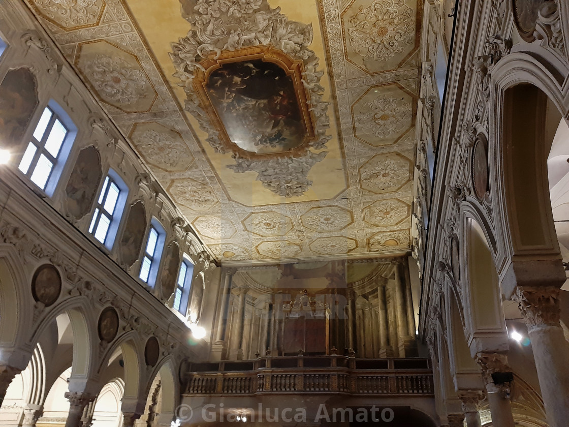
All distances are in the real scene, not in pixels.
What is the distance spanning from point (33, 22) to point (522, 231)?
9819 millimetres

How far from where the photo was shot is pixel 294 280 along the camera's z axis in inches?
755

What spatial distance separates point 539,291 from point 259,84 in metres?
7.86

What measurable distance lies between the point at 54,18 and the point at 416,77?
25.9 ft

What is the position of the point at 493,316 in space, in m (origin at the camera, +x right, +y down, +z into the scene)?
(3.32, 1.64, 7.29)

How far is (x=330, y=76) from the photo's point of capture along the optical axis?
1047 centimetres

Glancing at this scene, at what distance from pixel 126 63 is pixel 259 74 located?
3.05 metres

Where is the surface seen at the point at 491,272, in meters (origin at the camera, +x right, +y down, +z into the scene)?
(3.37, 0.95, 7.44)

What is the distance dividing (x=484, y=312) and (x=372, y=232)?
9.91 m

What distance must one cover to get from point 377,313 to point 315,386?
14.7 feet

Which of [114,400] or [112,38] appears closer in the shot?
[112,38]

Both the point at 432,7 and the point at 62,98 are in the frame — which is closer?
the point at 432,7

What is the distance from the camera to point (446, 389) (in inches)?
457

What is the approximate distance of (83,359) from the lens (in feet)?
36.8

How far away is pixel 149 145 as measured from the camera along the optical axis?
42.8 ft

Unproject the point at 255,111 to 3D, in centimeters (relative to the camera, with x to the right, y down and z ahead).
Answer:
(-72, -258, 1152)

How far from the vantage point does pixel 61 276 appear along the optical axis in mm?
10195

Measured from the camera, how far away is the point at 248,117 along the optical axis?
38.4 ft

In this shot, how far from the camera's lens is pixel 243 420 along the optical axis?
15.6 metres

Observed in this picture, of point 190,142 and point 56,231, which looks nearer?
point 56,231

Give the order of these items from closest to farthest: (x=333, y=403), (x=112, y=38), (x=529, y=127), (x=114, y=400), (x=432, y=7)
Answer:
(x=529, y=127) → (x=432, y=7) → (x=112, y=38) → (x=333, y=403) → (x=114, y=400)

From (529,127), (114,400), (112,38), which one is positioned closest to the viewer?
(529,127)

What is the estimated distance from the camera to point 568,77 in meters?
3.24
